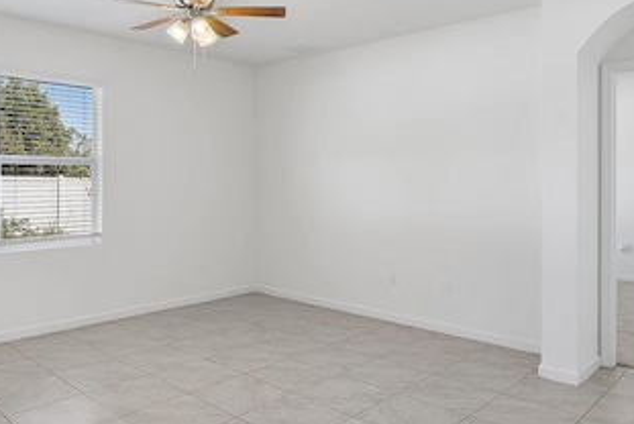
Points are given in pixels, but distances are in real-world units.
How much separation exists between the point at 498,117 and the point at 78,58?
11.7 ft

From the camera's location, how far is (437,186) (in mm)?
5014

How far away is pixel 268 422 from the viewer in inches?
124

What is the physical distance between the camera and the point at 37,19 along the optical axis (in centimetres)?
447

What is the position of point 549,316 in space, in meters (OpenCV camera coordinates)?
(1.51, 0.68, 3.92)

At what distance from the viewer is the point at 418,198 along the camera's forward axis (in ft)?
16.9

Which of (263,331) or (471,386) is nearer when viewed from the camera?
(471,386)

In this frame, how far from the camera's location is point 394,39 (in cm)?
524

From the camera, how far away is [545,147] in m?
3.88

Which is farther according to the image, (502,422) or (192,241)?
(192,241)

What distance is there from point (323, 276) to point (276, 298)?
651 mm

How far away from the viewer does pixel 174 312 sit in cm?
556

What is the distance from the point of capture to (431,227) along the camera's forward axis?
508 centimetres

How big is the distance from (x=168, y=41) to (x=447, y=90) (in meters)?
2.62

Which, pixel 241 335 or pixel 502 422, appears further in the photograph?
pixel 241 335

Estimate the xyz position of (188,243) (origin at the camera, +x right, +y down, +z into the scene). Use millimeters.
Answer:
(-1339, 316, 5865)

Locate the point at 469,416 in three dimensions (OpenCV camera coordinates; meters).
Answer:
(0.83, 1.12, 3.30)

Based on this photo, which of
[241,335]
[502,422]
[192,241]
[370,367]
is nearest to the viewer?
[502,422]

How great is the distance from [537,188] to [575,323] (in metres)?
1.08

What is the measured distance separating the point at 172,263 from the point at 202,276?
41cm

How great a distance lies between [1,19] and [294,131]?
2.94 metres

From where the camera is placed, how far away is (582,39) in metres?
3.65

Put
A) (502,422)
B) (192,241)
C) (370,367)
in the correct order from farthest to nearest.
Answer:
(192,241), (370,367), (502,422)
